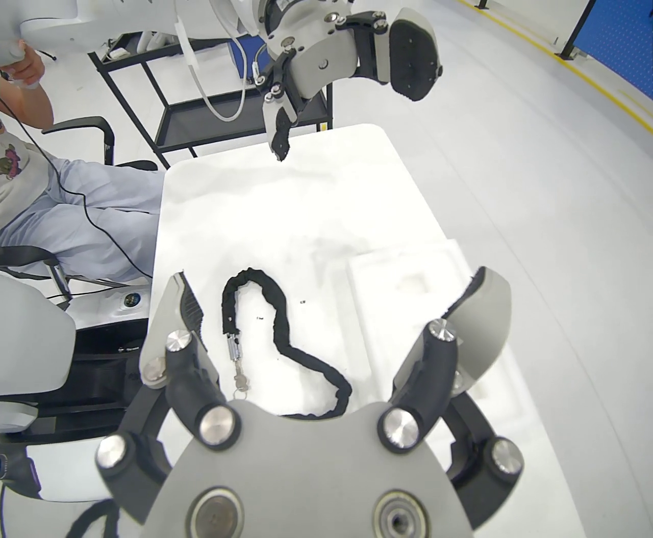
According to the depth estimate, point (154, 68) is 8 ft from the camera.
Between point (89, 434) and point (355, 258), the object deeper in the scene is point (89, 434).
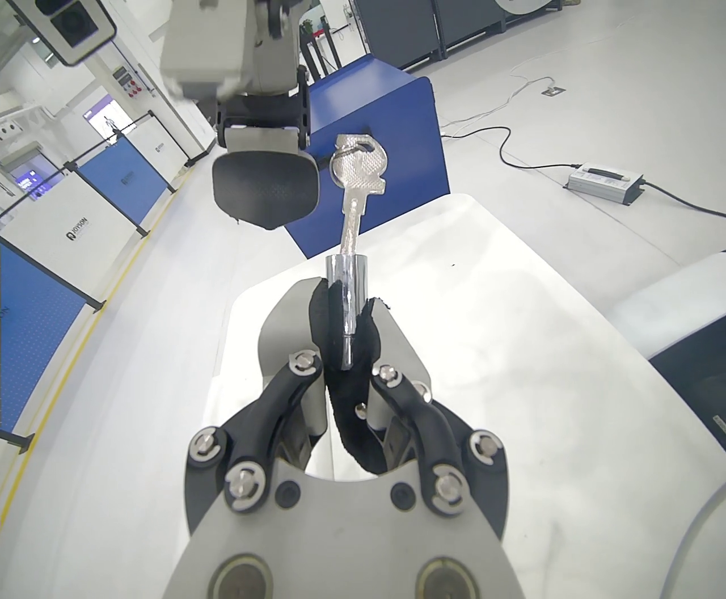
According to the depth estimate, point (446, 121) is 7 ft from the camera.
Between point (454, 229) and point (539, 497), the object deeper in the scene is point (454, 229).
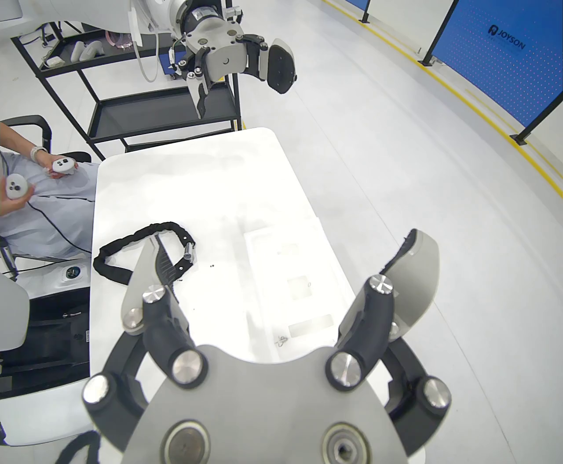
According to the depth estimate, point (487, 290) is 4 ft from the camera.
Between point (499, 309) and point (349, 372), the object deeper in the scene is point (499, 309).
